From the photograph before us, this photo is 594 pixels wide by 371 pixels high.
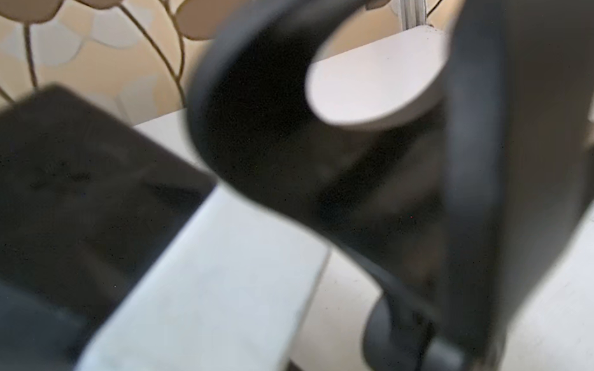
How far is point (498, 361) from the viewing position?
2.45 inches

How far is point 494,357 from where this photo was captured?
60mm

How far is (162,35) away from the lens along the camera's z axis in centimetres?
62.3

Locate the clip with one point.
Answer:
(472,81)

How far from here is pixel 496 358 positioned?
0.200 ft

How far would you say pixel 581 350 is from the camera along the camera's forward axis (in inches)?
8.56

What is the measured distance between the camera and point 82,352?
77 mm

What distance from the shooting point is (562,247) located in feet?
0.179

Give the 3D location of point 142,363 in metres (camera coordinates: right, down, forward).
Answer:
(-0.021, 0.025, 0.074)

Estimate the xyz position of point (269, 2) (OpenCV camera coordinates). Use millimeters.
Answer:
(-3, -20, 54)

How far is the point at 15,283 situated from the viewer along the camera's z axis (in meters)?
0.075
